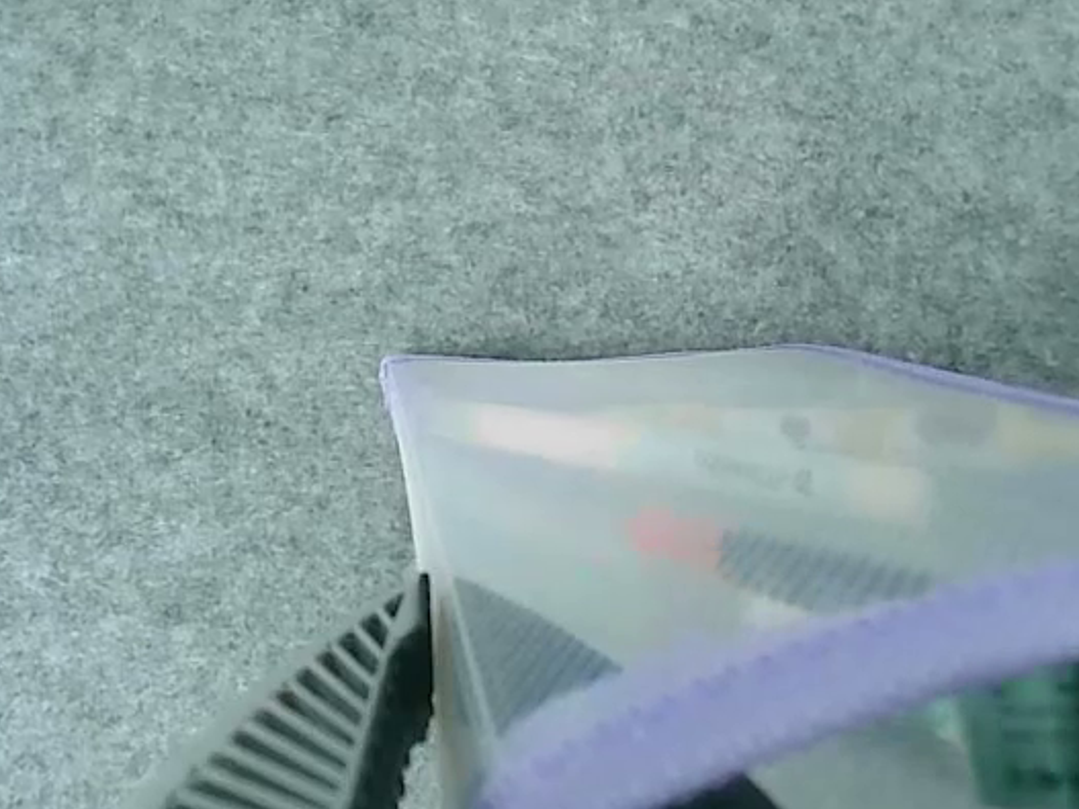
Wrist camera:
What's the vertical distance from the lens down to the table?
27.6 cm
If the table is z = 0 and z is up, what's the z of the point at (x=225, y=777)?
18.2 cm
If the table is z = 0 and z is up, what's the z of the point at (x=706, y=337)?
0.0 cm
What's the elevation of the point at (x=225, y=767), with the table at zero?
18.1 cm
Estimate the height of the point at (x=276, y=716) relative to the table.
17.2 cm
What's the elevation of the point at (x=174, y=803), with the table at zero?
18.6 cm
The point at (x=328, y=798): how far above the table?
18.4 cm
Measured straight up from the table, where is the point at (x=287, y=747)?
17.7 cm
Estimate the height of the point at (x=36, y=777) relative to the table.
0.0 cm
